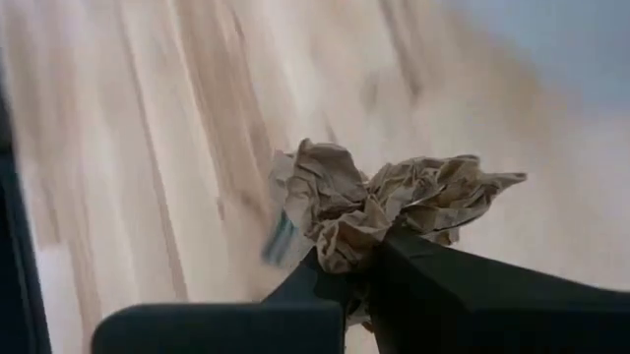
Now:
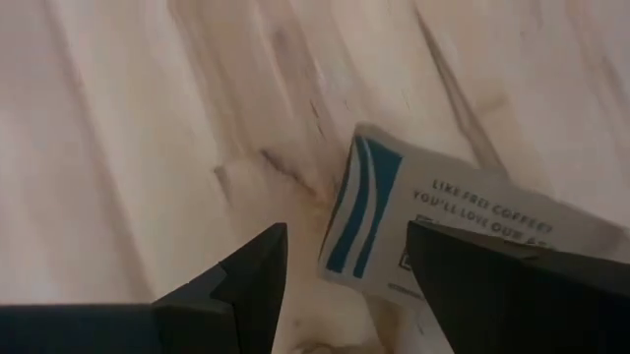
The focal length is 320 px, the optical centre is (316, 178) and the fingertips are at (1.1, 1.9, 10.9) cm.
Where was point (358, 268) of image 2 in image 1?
[278, 258]
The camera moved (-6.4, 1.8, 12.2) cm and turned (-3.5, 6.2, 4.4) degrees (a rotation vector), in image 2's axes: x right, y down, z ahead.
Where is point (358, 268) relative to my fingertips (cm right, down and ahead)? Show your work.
Match in image 1: (278, 258)
Lens distortion: small
Without the rotation = (278, 258) rotated by (3.5, -6.2, -4.4) degrees = (249, 243)
Shift in x = 249 - 358 = -109 px
Pixels from centre = 249 - 316 = -67 px
Depth = (focal length * move right - pixels from centre * move ahead) / shift = (320 * (-6.4) - (-67) * 12.2) / (-109) = (-2048 - (-817.4)) / (-109) = -1230.6 / (-109) = 11.3 cm
Right of the camera = (x - centre x) * depth / focal length = (358 - 316) * 11.3 / 320 = 1.5 cm
Down from the camera = (y - centre y) * depth / focal length = (268 - 178) * 11.3 / 320 = 3.2 cm
Offset = (right, down, depth) - fingertips = (1.5, 3.2, 11.3) - (1.1, 1.9, 10.9) = (0.4, 1.3, 0.4) cm
Between the fingers? maybe
